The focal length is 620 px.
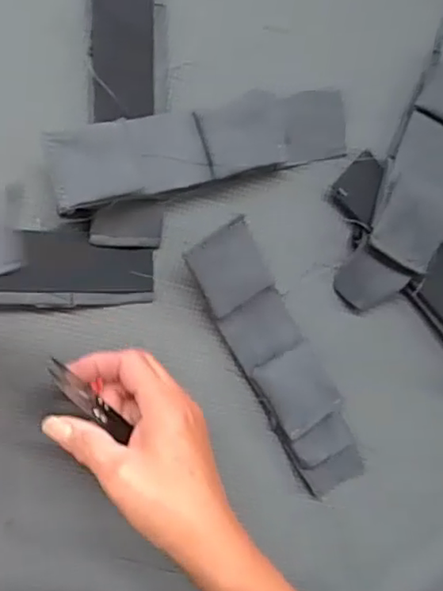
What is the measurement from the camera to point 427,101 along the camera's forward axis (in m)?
0.427

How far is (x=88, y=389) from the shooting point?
33.7 centimetres

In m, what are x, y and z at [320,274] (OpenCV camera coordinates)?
(0.067, -0.014, 0.432)

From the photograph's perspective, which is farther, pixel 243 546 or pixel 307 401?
pixel 307 401

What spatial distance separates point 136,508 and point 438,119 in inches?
12.36

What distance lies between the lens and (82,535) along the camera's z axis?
406mm

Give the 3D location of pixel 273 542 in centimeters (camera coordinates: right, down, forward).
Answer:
(3.6, 17.4, 43.1)

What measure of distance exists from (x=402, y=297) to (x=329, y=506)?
153mm

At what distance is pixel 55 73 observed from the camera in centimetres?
41.1

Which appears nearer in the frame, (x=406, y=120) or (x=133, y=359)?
(x=133, y=359)

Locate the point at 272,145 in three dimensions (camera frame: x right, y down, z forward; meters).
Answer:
(0.031, -0.095, 0.401)

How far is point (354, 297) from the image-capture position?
1.396 feet

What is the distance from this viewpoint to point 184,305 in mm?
410

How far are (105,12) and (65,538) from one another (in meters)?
0.339

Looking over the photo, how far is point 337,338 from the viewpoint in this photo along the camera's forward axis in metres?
0.471

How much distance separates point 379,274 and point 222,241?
11.0 centimetres

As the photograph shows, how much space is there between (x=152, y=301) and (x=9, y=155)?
0.442ft

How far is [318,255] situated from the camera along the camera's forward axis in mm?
430

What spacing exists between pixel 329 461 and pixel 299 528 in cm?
5.4

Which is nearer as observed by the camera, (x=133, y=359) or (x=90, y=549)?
(x=133, y=359)

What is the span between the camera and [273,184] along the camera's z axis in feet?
1.399
